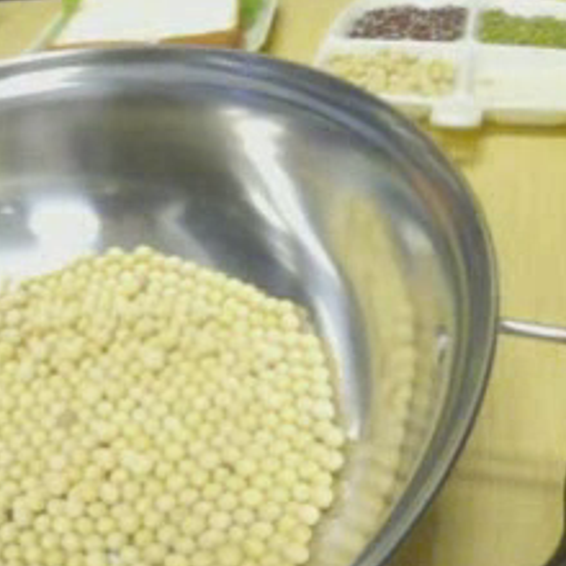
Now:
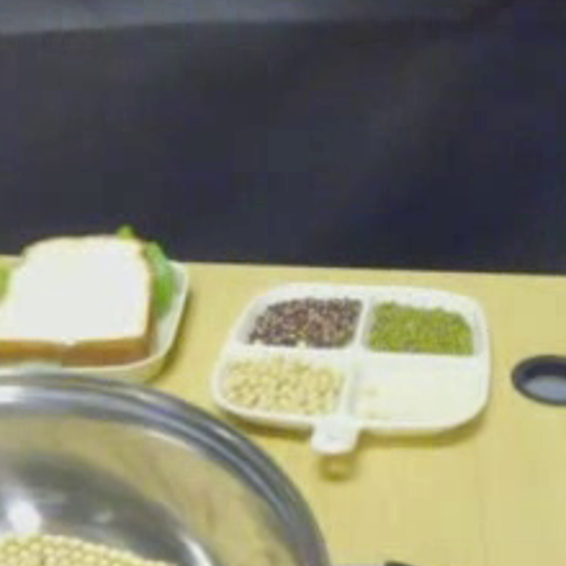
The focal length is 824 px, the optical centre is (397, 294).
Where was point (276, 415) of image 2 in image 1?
[389, 96]
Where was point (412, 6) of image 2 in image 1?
out of view
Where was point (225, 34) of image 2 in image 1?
out of view
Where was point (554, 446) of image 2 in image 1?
out of view
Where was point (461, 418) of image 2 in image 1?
out of view
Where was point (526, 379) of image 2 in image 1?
out of view
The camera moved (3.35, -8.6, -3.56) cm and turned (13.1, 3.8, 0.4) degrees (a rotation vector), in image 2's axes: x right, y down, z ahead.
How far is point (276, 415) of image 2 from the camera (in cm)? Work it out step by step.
Same point in image 1: (389, 96)
Lens distortion: too large to triangulate
Depth by eye ≈ 43.7 cm
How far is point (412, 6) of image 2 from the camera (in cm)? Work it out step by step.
Same point in image 1: out of view, so can't triangulate
Depth by eye ≈ 65.9 cm
